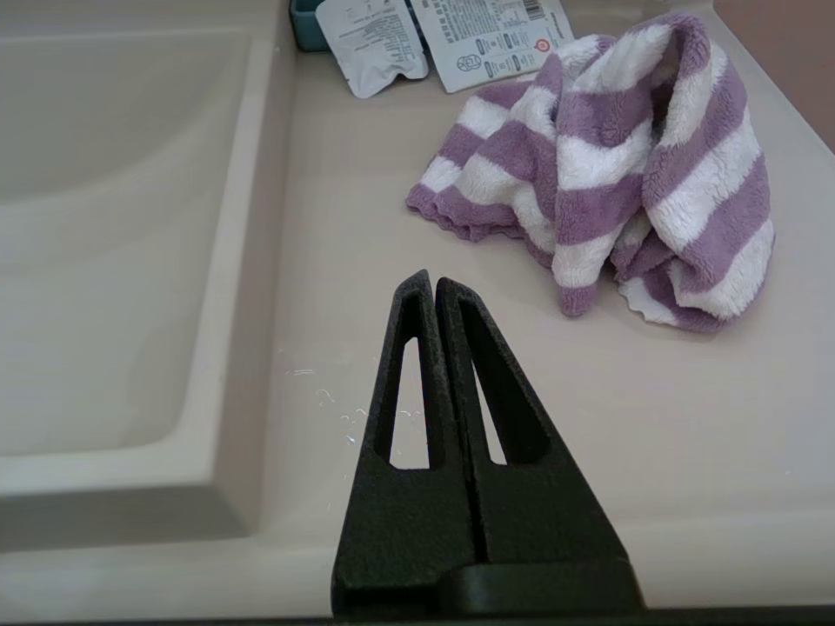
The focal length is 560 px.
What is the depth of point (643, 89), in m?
0.254
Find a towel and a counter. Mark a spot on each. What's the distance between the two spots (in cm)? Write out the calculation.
Towel: pixel (604, 166), depth ≈ 26.6 cm
Counter: pixel (753, 409), depth ≈ 26.6 cm
Difference across the image ≈ 13.7 cm
Depth difference = 26.6 − 26.6 = 0.0 cm
Total distance = √(difference across the image² + depth difference²) = √(13.7² + 0.0²) = 13.7 cm
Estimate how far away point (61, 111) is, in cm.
41.0
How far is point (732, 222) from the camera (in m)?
0.276
